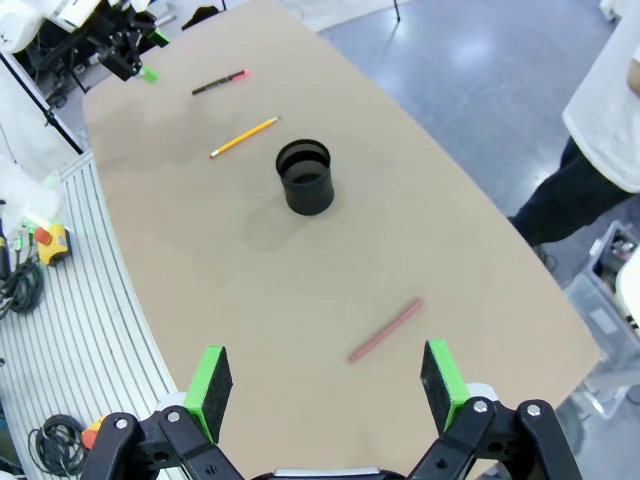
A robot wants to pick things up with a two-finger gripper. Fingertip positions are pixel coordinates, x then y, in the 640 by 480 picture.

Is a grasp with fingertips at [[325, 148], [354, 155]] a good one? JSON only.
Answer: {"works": false, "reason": "finger_hits_object"}

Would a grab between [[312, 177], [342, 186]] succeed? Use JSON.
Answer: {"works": true}

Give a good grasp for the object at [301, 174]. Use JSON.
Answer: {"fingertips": [[281, 192], [335, 180]]}

